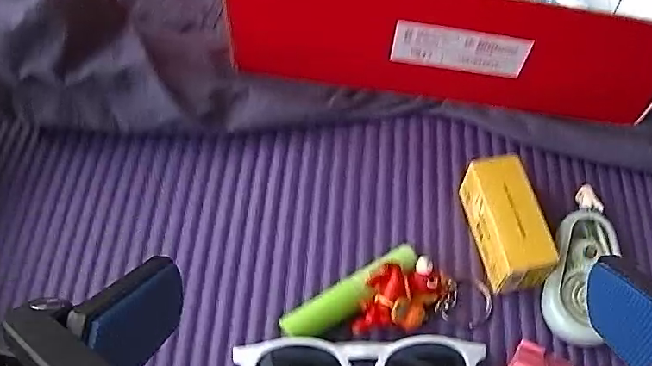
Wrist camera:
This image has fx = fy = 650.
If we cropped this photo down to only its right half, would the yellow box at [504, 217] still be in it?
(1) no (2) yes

2

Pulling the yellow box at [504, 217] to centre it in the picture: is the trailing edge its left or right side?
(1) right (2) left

1

